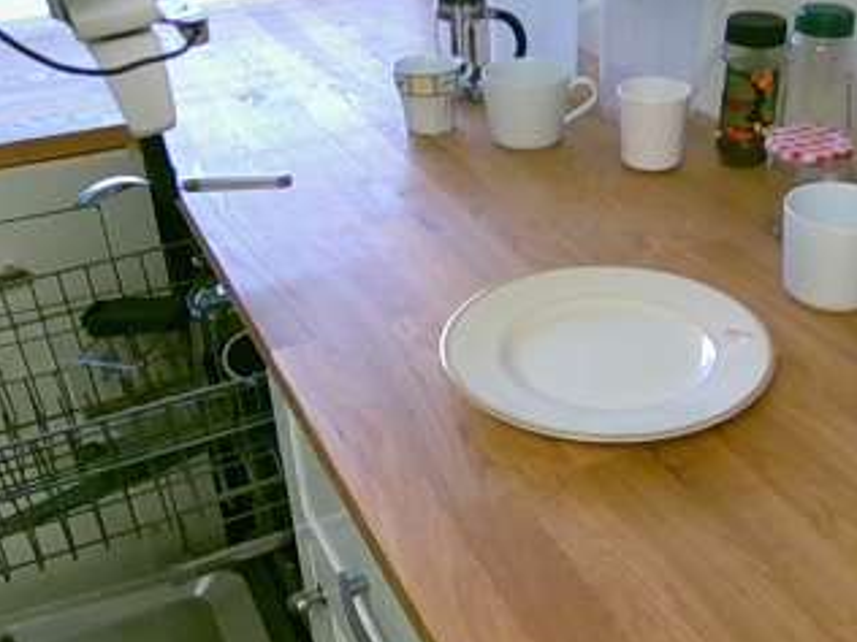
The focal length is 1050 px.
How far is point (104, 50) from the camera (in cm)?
79.9
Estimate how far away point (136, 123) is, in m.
0.826
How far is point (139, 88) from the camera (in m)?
0.815
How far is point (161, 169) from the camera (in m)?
0.940
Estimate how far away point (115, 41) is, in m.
0.803
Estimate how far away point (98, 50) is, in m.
0.798
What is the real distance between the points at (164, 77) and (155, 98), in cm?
1.8
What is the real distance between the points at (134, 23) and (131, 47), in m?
0.018
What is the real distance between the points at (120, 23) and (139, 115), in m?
0.069
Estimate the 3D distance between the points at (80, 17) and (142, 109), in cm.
7.7
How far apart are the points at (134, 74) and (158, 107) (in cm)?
3.0
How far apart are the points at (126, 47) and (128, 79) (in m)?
0.024
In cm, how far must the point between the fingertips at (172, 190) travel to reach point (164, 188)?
1.6
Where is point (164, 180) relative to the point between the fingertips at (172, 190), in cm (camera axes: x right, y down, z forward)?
0.0, -0.6, -2.1
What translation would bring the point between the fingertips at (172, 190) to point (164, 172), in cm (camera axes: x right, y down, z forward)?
0.2, -1.3, -2.7
